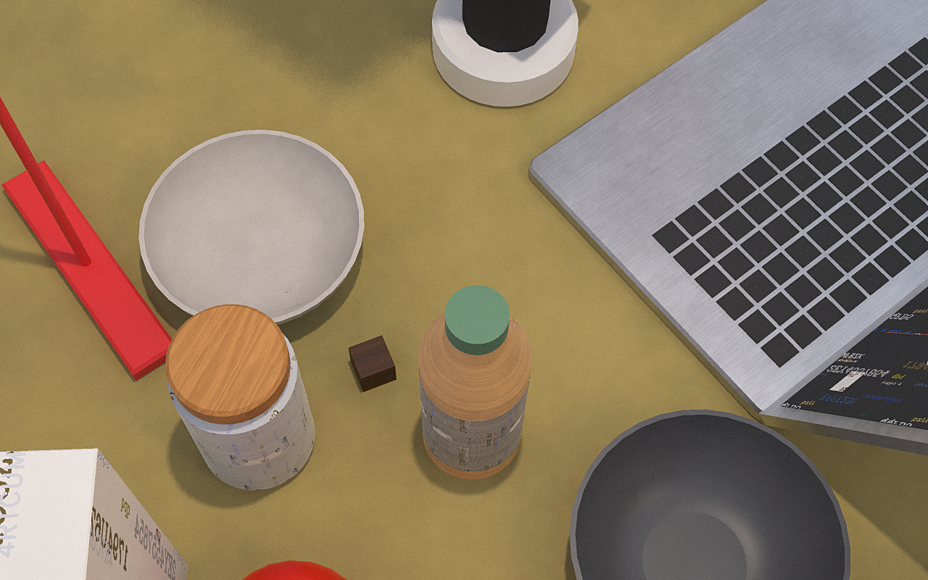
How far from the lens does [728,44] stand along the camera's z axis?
831 mm

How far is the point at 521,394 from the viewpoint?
62.4cm

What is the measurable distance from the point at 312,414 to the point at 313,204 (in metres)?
0.136

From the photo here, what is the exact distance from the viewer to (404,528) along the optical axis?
69.7 centimetres

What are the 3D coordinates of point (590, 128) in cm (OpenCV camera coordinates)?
(8.1, -10.3, 80.0)

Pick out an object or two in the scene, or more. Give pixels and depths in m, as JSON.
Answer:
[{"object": "bottle", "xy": [473, 384], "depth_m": 0.599}, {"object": "cube", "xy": [373, 363], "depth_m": 0.718}]

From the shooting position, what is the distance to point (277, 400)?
0.620m

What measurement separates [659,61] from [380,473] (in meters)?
0.337

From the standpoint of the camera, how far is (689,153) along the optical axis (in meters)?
0.793

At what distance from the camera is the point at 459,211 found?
787 millimetres

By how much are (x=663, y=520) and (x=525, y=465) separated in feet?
0.270

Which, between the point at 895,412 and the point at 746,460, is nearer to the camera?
the point at 895,412

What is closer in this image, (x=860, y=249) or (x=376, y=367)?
(x=376, y=367)

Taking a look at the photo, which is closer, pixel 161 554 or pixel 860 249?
pixel 161 554

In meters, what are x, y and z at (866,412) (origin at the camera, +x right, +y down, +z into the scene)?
(0.207, 0.063, 0.644)

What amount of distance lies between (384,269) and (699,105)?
0.231 m

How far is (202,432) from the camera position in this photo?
0.622 meters

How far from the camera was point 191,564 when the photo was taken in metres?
0.687
